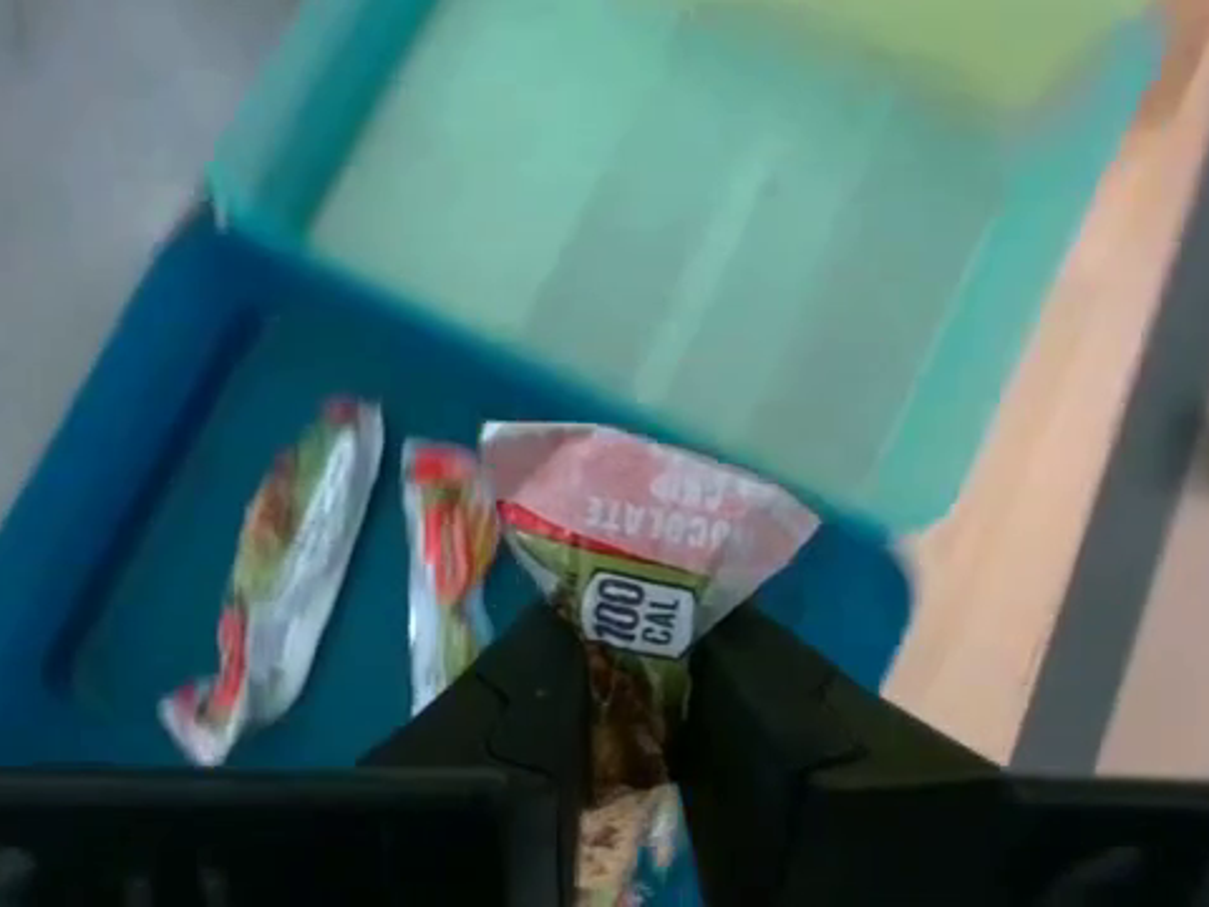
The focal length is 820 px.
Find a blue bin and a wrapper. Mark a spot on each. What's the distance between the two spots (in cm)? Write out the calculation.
Blue bin: at (76, 633), depth ≈ 30.1 cm
Wrapper: at (306, 507), depth ≈ 28.3 cm
Gap in the image plane ≈ 10.2 cm
Depth gap = 30.1 - 28.3 = 1.8 cm
Straight-line distance = √(gap in the image plane² + depth gap²) = √(10.2² + 1.8²) = 10.4 cm
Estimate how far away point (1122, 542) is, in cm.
28.4
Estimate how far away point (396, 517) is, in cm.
30.0
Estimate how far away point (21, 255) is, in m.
1.302
